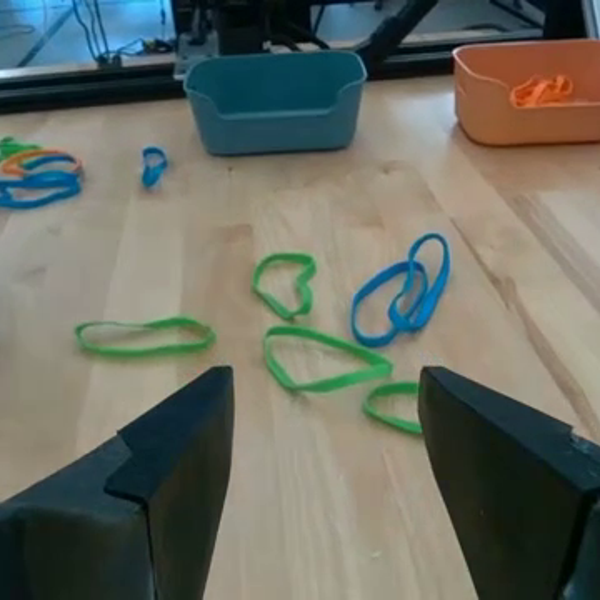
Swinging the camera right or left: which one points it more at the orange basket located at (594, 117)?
Right.
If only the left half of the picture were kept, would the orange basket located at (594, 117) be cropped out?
Yes.
